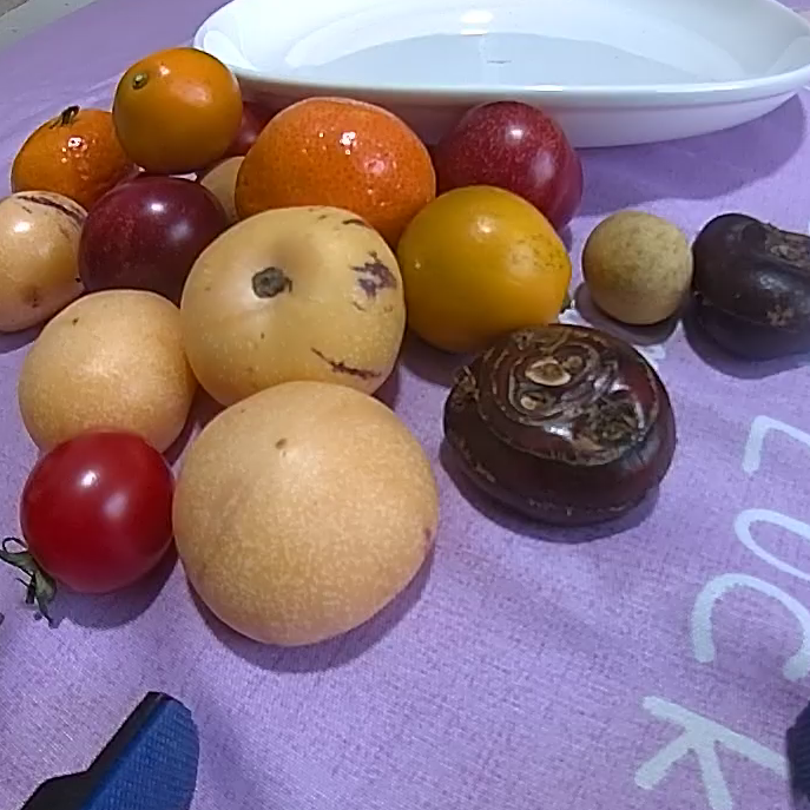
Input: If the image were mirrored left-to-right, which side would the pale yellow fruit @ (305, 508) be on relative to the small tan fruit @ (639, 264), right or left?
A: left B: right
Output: B
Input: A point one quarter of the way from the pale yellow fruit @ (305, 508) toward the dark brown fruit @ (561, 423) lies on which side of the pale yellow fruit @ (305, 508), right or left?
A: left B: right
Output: B
